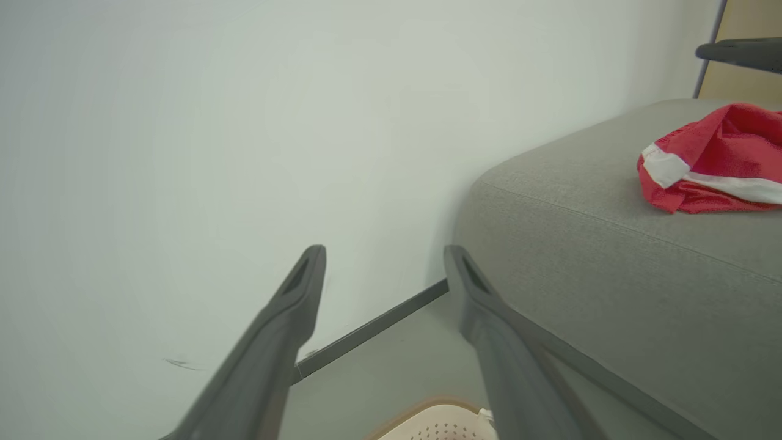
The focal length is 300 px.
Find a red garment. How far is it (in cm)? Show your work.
Location: (710, 168)
Endpoints: (708, 114), (711, 212)
Size in pixels = √((711 - 708)² + (212 - 114)²) = 98 px
Actual size ≈ 11.4 cm
Depth = focal length × actual size / size in pixels = 300 × 11.4 / 98 = 34.9 cm
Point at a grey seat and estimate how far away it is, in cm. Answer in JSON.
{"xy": [647, 283], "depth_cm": 35.5}
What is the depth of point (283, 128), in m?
0.402
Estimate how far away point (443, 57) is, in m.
0.496
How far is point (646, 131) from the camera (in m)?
0.626
